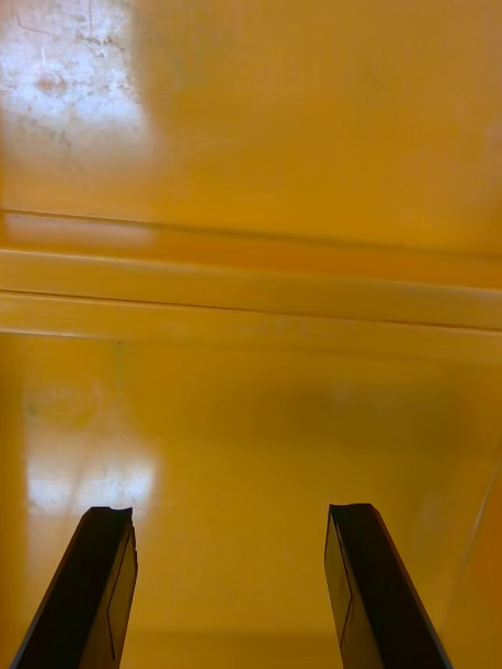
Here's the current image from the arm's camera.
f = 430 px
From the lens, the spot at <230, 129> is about 189 millimetres away.
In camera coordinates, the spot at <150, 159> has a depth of 191 millimetres.
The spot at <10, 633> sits 280 millimetres from the camera.
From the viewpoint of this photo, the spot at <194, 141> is 190 millimetres away.
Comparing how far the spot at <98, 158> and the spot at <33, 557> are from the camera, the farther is the spot at <33, 557>.
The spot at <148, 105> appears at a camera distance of 183 millimetres.
